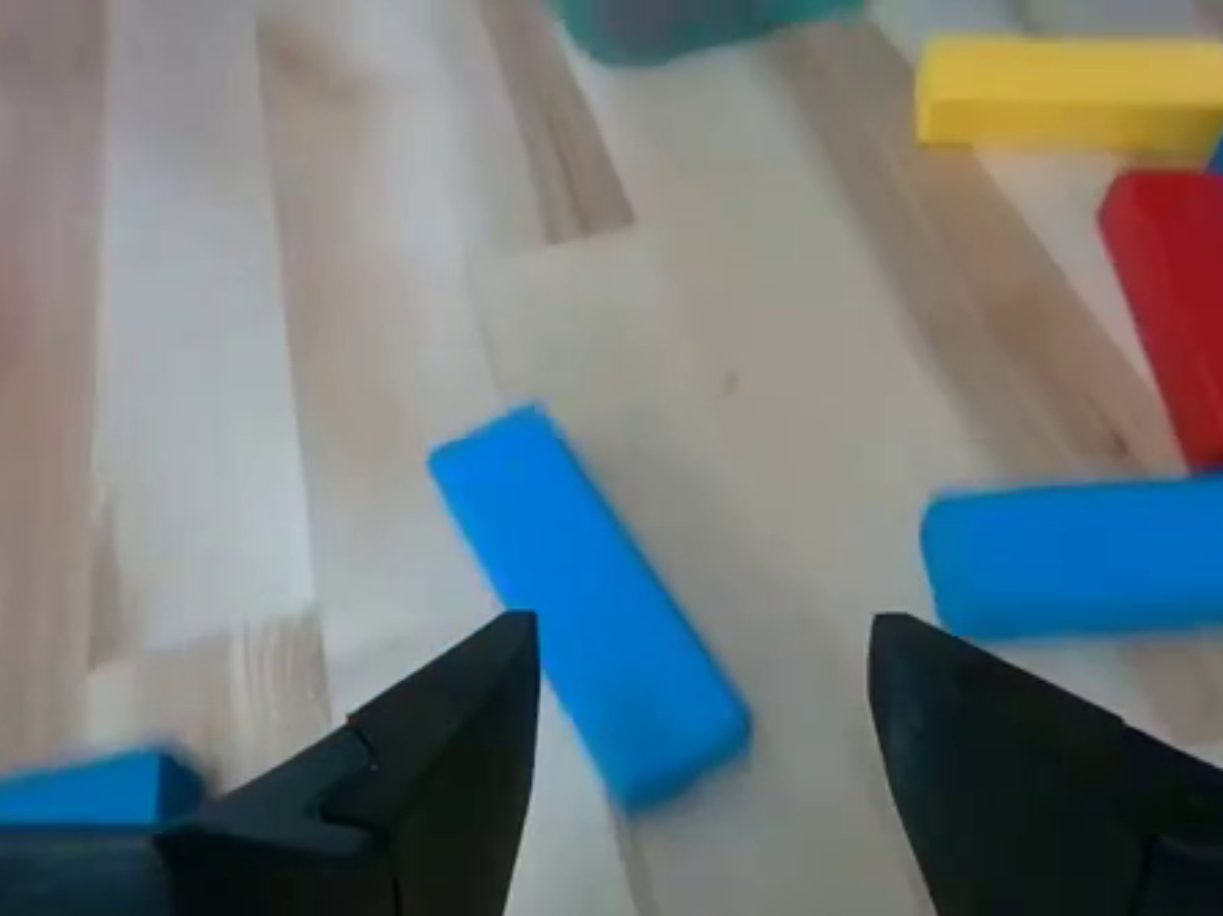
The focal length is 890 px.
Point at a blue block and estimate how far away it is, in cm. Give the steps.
Location: (582, 643)
Opposite edges: (491, 422), (696, 782)
Apparent size = sqrt((696 - 491)**2 + (782 - 422)**2) = 414 px
True size ~ 7.6 cm
Distance from the camera = focal length * true size / apparent size = 890 * 7.6 / 414 = 16.3 cm
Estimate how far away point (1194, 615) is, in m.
0.152
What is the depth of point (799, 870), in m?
0.143
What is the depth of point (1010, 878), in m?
0.075
